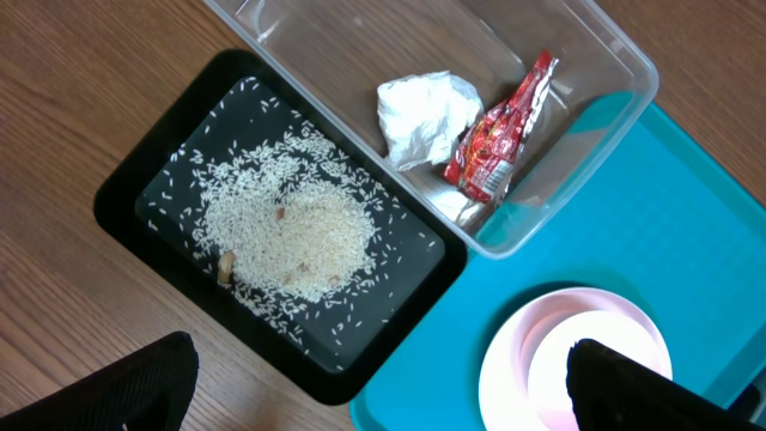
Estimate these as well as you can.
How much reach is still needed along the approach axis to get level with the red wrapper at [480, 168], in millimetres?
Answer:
242 millimetres.
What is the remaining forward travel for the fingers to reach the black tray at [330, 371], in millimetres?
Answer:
193 millimetres.
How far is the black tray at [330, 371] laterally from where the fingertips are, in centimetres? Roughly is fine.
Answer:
Left 5 centimetres.
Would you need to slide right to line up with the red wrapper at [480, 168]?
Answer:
Yep.
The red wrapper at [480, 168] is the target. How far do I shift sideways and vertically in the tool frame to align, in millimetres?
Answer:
Right 80 millimetres and down 35 millimetres.
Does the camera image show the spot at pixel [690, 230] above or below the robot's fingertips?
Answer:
Above.
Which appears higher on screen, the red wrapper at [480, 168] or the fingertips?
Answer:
The red wrapper at [480, 168].
